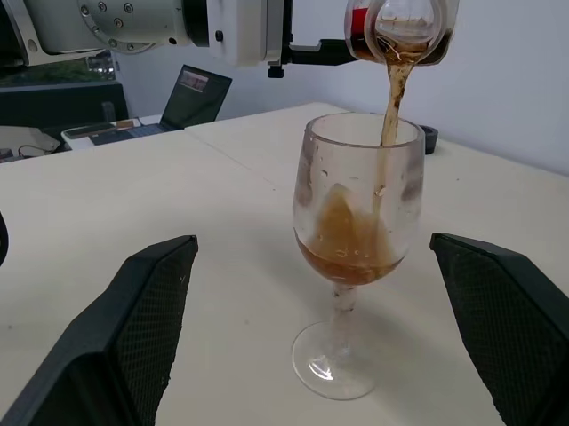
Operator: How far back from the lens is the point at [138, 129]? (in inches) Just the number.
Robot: 41.7
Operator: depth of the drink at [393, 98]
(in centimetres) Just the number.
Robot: 19.4
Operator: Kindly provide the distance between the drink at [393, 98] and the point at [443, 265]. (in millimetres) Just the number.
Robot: 124
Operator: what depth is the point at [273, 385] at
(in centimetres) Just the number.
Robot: 24.1
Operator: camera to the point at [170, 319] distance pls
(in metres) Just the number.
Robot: 0.079
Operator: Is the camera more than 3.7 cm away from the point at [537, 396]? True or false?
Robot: True
